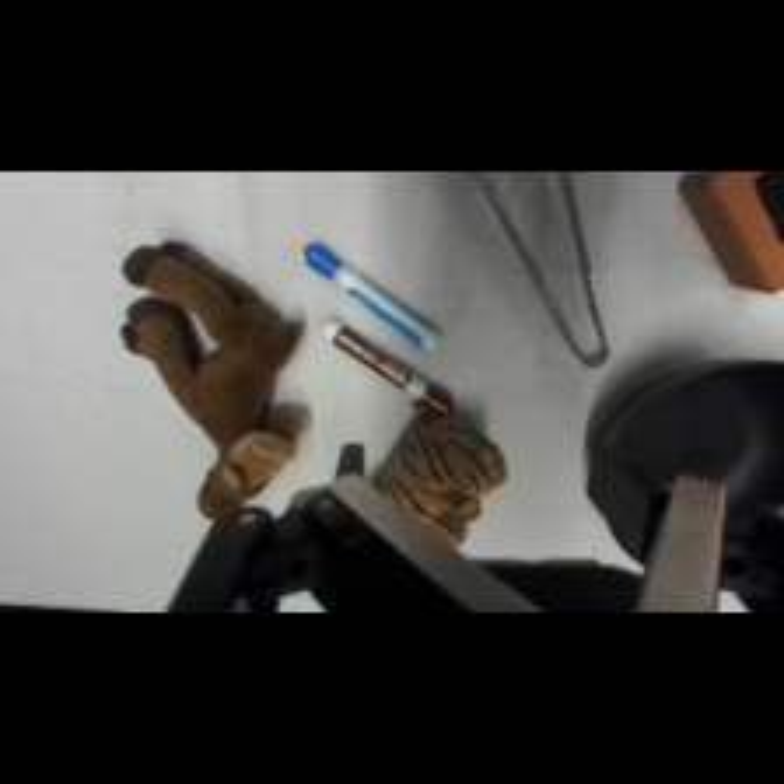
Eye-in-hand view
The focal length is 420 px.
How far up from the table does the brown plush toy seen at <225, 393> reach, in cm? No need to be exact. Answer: 6
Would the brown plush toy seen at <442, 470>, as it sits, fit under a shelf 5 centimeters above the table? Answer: Nope.
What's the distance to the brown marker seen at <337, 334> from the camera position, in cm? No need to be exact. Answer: 34
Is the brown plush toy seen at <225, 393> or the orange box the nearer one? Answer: orange box
